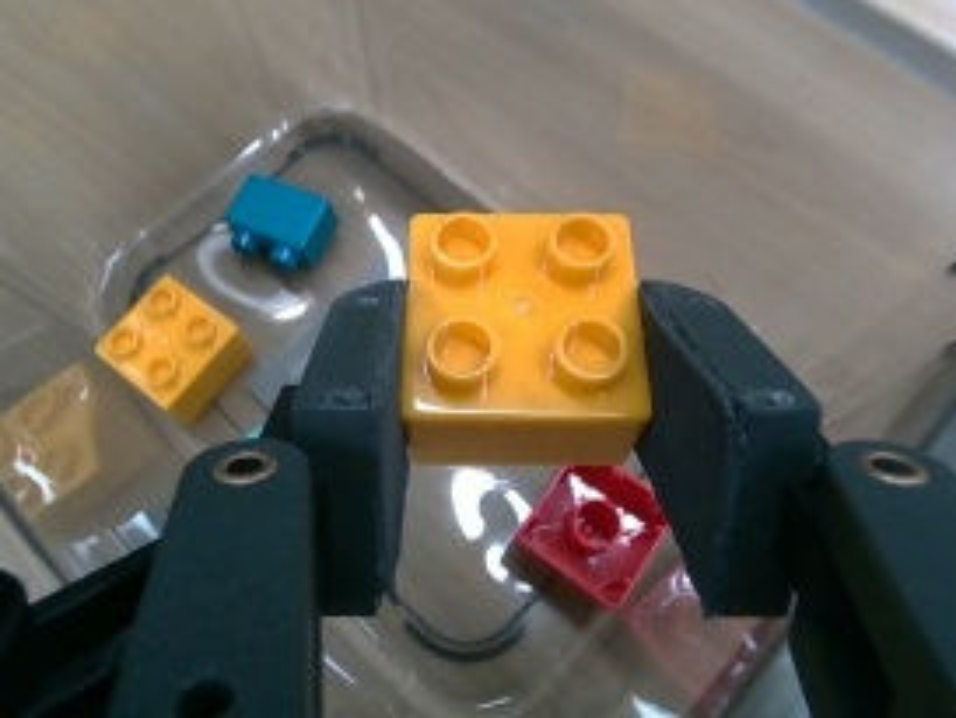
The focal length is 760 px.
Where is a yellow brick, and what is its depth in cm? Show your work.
Position in the image: (176, 348)
Edge pixels: (131, 310), (222, 386)
Apparent size = √((222 − 131)² + (386 − 310)²) = 119 px
Physical size ≈ 3.6 cm
Distance = focal length × physical size ÷ apparent size = 760 × 3.6 ÷ 119 = 23.0 cm
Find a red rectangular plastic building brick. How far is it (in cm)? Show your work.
Position in the image: (593, 527)
Edge pixels: (546, 491), (647, 561)
Apparent size = √((647 − 546)² + (561 − 491)²) = 123 px
Physical size ≈ 3.1 cm
Distance = focal length × physical size ÷ apparent size = 760 × 3.1 ÷ 123 = 19.2 cm
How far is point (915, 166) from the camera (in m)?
0.135
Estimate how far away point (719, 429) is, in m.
0.071
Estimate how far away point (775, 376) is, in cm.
7.4
